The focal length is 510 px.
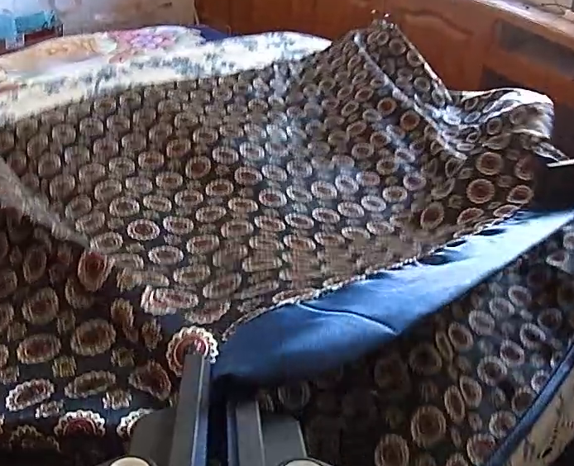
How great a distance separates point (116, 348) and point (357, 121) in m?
0.264

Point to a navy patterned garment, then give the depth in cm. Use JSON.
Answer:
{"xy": [84, 256], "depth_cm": 20.0}

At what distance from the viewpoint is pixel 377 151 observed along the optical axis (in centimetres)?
34.9

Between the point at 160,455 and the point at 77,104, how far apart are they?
1.029 ft

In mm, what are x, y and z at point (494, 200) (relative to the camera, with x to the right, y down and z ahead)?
(122, -20, 282)

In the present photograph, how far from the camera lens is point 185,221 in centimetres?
27.2

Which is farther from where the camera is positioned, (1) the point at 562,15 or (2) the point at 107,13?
(2) the point at 107,13

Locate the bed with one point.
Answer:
(84, 58)

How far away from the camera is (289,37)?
1.809 ft

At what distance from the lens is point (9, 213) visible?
0.212 m

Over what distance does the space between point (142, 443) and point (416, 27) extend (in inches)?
60.47

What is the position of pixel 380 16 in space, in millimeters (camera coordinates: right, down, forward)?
(308, -676, 1482)

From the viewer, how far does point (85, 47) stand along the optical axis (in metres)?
1.273

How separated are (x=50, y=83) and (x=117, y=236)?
245 mm

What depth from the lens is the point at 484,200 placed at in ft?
0.936

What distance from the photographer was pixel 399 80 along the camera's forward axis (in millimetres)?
421

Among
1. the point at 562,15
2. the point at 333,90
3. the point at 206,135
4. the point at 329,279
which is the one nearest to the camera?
the point at 329,279

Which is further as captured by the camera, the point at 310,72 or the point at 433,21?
the point at 433,21

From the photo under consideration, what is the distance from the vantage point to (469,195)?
296 millimetres
